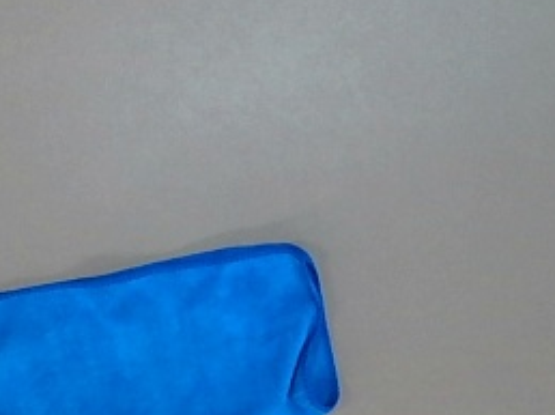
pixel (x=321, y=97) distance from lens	0.627 meters
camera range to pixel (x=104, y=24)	0.603 meters
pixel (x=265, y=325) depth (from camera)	0.625 meters
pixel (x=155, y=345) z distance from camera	0.616 meters
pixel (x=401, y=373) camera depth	0.645 meters
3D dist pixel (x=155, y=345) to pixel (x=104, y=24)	0.239 meters
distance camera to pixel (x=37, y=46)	0.598 meters
